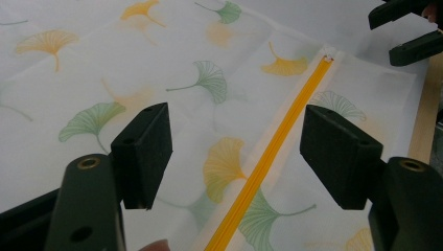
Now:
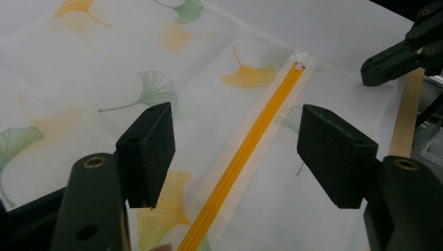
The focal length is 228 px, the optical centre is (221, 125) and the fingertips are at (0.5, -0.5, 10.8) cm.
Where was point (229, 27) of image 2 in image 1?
[264, 27]
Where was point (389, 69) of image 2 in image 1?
[415, 49]
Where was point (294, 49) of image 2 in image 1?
[322, 44]
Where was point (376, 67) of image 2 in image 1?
[403, 47]
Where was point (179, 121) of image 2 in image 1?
[229, 101]
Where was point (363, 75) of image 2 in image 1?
[390, 56]
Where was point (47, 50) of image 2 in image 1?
[119, 45]
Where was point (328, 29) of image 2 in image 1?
[352, 28]
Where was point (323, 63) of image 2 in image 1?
[349, 56]
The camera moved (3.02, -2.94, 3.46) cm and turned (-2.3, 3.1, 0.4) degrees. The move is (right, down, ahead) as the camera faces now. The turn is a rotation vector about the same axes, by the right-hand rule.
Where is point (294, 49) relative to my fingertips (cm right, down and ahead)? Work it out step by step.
Match in image 1: (322, 44)
Lens distortion: small, but the point shifts too little to triangulate reliably
Depth by eye ≈ 25.3 cm
Right of the camera ≈ 8.2 cm
Down from the camera ≈ -8.6 cm
From the fingertips = (right, down, depth) − fingertips = (8.2, -8.6, 25.3) − (0.5, -0.5, 10.8) = (7.7, -8.1, 14.5) cm
Would the fingertips close on that exact spot? no
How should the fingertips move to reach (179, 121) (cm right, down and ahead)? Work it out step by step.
Match in image 1: (229, 101)
Lens distortion: small
Without the rotation = (229, 101) rotated by (2.3, -3.1, -0.4) degrees = (216, 92)
Shift in x = 216 − 179 = 37 px
Pixels from centre = 216 − 221 = -5 px
Depth = (focal length × move right − pixels from centre × move ahead) ÷ shift = (228 × 3.02 − (-5) × 3.46) ÷ 37 = (688.56 − (-17.3)) ÷ 37 = 705.86 ÷ 37 = 19.1 cm
Right of the camera = (x − centre x) × depth ÷ focal length = (179 − 221) × 19.1 ÷ 228 = -3.5 cm
Down from the camera = (y − centre y) × depth ÷ focal length = (121 − 125) × 19.1 ÷ 228 = -0.3 cm
From the fingertips = (right, down, depth) − fingertips = (-3.5, -0.3, 19.1) − (0.5, -0.5, 10.8) = (-4.0, 0.2, 8.3) cm
Would the fingertips close on that exact spot? no
